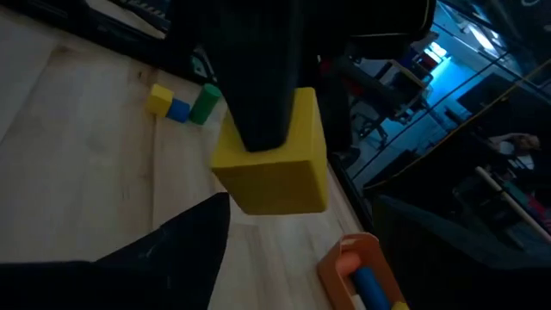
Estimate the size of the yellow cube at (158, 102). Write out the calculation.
Actual size: about 4.0 cm
Opposite edges: (154, 112), (164, 88)
Size in the image = sqrt((164 - 154)^2 + (112 - 88)^2) = 26 px
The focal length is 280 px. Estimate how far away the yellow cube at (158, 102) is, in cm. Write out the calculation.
Distance from the camera = focal length * actual size / size in the image = 280 * 4.0 / 26 = 43.1 cm
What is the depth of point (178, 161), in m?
0.381
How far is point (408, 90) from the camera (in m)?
3.507
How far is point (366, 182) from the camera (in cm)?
280.5
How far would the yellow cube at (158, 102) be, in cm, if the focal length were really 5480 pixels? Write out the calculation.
Distance from the camera = focal length * actual size / size in the image = 5480 * 4.0 / 26 = 843.1 cm
